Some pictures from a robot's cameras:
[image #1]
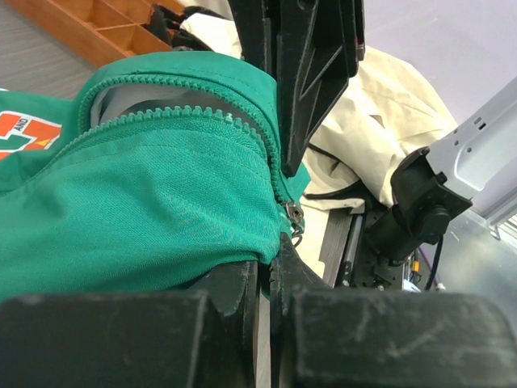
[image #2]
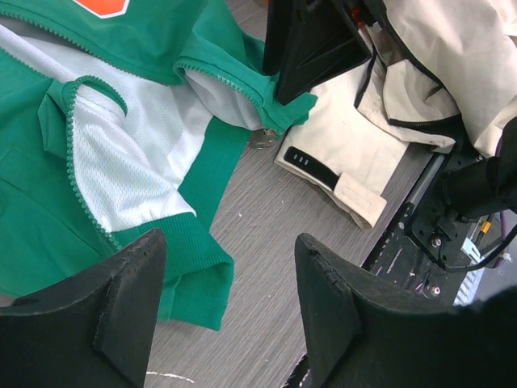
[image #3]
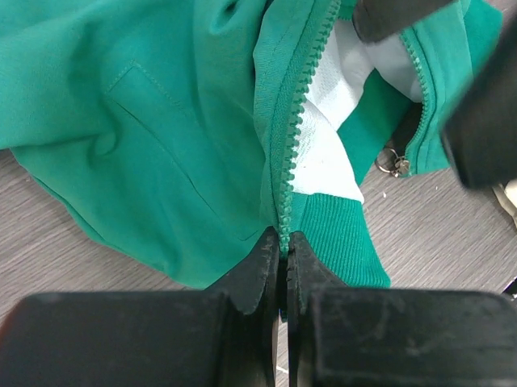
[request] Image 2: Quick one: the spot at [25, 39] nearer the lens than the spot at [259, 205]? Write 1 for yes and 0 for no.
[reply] 1
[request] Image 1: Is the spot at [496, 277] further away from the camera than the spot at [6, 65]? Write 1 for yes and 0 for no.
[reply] 1
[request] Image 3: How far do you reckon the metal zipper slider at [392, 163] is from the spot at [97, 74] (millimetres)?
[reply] 205mm
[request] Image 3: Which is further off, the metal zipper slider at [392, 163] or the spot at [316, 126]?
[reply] the metal zipper slider at [392, 163]
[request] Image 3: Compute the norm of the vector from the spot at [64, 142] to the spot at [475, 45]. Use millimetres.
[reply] 292mm
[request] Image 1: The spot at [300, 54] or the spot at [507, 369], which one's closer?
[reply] the spot at [507, 369]
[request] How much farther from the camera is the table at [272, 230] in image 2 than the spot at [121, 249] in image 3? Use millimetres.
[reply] 139mm
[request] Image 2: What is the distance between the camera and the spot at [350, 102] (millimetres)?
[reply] 422mm
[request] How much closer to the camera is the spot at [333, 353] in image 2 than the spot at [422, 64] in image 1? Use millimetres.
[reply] 543mm
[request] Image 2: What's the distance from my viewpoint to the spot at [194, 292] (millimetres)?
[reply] 244mm
